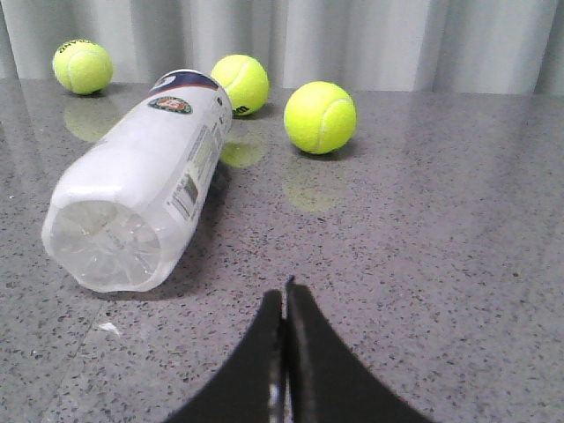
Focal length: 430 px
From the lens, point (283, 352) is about 8.6 cm away.
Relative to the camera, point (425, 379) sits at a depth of 19.8 cm.
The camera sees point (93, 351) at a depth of 20.6 cm.
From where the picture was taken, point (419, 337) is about 22.0 cm away.
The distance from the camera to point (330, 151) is 40.9 cm.
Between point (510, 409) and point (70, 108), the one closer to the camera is point (510, 409).
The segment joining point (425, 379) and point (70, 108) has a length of 47.7 cm.
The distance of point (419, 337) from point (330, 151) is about 22.2 cm.
